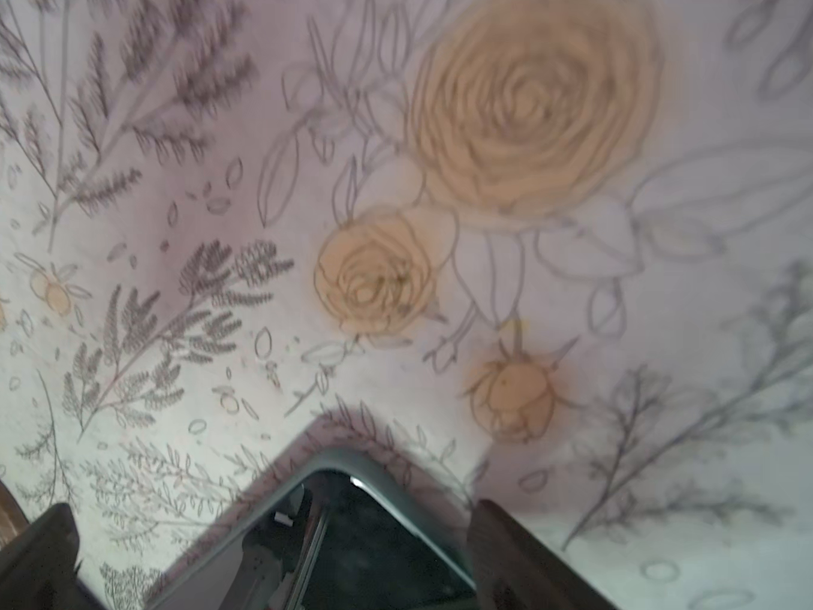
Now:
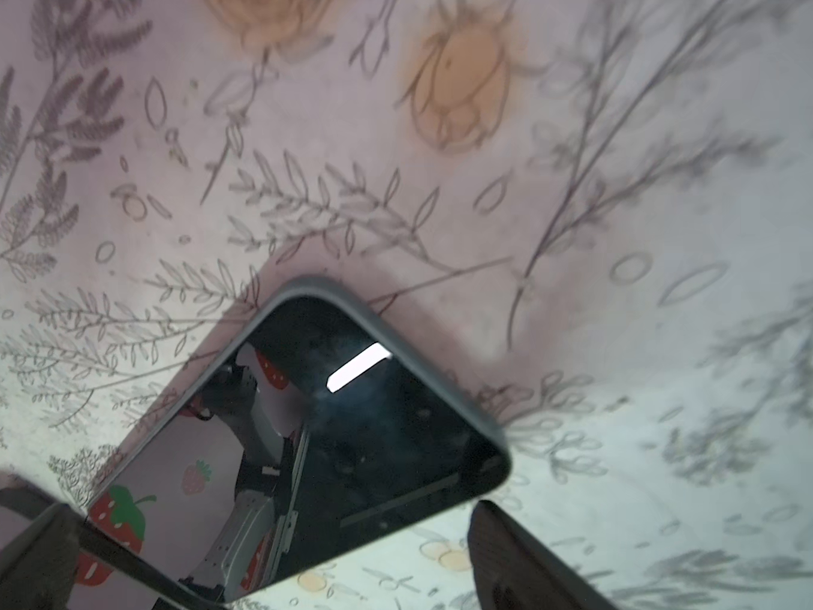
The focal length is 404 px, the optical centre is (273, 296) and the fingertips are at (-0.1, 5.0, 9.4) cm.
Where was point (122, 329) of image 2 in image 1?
[195, 485]
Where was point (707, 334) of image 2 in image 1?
out of view
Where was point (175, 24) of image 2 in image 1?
[290, 300]
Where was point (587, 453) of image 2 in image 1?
out of view
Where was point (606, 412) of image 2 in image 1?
out of view
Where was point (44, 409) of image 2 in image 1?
[111, 524]
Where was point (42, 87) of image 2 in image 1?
[178, 309]
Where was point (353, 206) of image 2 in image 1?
[413, 454]
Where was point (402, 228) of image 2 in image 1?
[453, 481]
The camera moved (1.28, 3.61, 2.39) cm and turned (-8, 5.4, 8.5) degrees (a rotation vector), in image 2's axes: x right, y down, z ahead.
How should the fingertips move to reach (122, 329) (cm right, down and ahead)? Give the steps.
Match in image 1: (195, 485)
Lens distortion: small, but non-square pixels can throw off triangulation
Depth ≈ 12.0 cm
Right of the camera = (x − centre x) × depth ÷ focal length = (122 − 273) × 12.0 ÷ 404 = -4.5 cm
Down from the camera = (y − centre y) × depth ÷ focal length = (329 − 296) × 12.0 ÷ 404 = 1.0 cm
From the fingertips = (right, down, depth) − fingertips = (-4.5, 1.0, 12.0) − (-0.1, 5.0, 9.4) = (-4.4, -4.0, 2.6) cm
Between the fingers? no
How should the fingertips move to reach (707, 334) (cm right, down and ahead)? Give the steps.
Match in image 1: out of view, so can't triangulate
Depth ≈ 8.2 cm
Right of the camera = (x − centre x) × depth ÷ focal length = (707 − 273) × 8.2 ÷ 404 = 8.8 cm
Down from the camera = (y − centre y) × depth ÷ focal length = (334 − 296) × 8.2 ÷ 404 = 0.8 cm
From the fingertips = (right, down, depth) − fingertips = (8.8, 0.8, 8.2) − (-0.1, 5.0, 9.4) = (8.9, -4.2, -1.2) cm
Between the fingers? no
